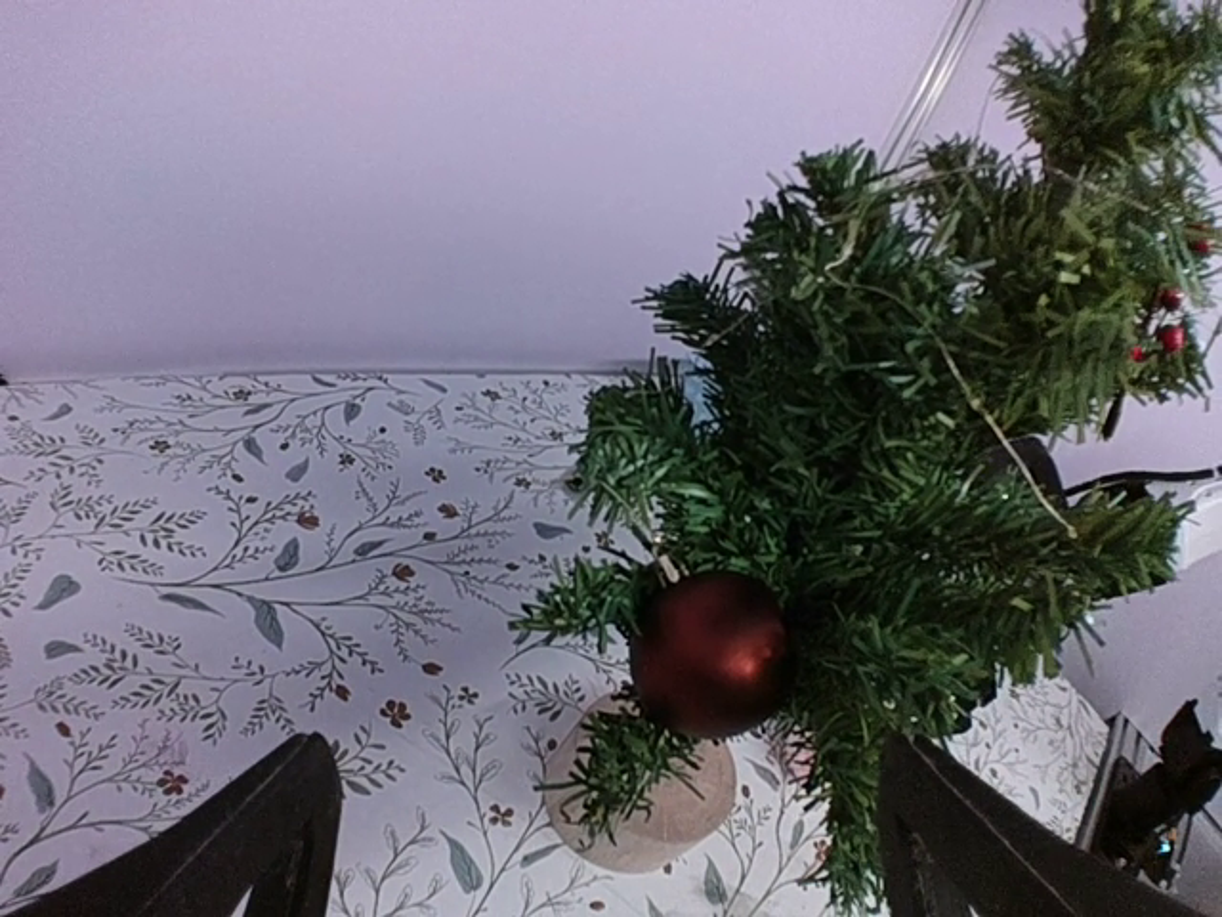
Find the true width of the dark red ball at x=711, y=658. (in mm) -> approx. 42 mm
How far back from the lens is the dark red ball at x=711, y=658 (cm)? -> approx. 16 cm
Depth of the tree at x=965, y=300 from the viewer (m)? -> approx. 0.13 m
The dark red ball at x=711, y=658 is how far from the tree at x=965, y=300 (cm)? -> approx. 11 cm
